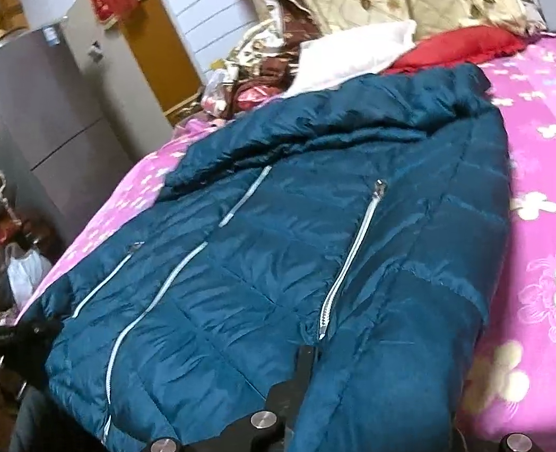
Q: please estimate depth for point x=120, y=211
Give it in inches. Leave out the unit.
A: 32.1
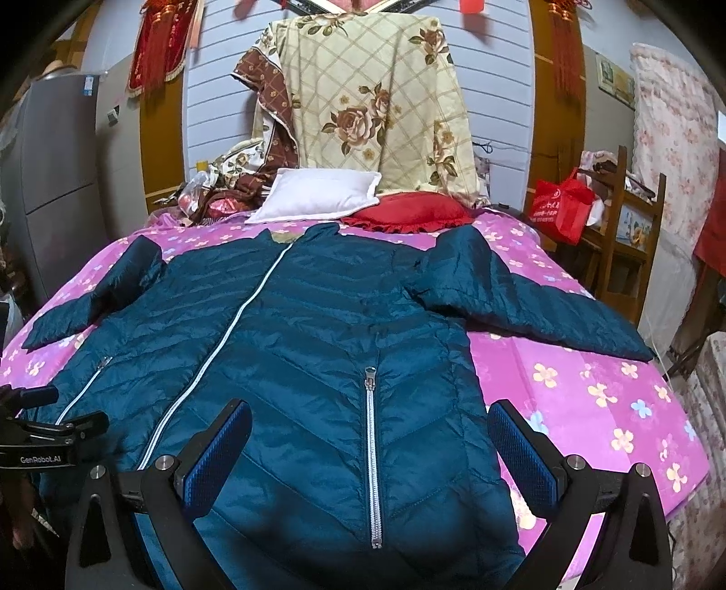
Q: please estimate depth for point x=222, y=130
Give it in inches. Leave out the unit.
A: 40.1
